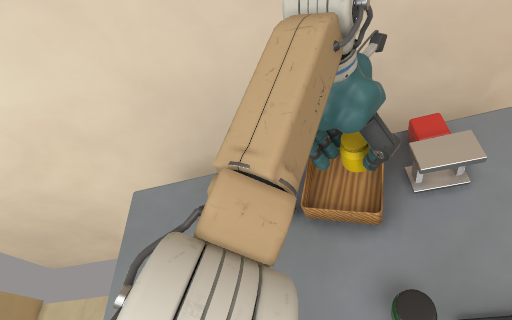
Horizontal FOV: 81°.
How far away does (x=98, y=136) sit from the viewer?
887 millimetres

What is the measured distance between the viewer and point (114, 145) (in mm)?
923

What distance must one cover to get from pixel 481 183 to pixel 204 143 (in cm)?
69.1

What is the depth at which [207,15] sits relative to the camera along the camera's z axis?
0.606 metres

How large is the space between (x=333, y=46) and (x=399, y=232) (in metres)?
0.409

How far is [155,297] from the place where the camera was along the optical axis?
6.01 inches

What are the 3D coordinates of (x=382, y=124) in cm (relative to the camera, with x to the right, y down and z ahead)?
(17.8, -5.0, 42.6)

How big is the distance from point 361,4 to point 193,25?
0.411m

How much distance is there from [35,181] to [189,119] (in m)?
0.663

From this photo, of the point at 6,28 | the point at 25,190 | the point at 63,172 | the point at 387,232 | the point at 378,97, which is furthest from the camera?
the point at 25,190

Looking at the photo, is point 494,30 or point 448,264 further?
point 494,30

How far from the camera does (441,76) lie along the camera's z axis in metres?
0.750

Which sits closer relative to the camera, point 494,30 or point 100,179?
point 494,30

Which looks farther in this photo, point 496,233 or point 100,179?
point 100,179

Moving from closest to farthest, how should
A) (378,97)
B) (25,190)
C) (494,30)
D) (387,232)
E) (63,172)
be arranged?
(378,97) → (387,232) → (494,30) → (63,172) → (25,190)

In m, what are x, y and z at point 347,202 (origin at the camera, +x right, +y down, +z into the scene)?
(0.189, 0.088, 0.623)

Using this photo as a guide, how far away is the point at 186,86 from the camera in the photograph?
2.456 feet

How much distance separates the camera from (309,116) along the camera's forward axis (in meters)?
0.269

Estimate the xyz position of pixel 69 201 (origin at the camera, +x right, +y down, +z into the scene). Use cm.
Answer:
(-73.5, 16.3, 119.0)

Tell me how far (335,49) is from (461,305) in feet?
1.476

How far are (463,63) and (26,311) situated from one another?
2.234m

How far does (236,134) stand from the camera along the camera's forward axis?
249mm

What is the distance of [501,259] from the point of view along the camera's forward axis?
48.7cm
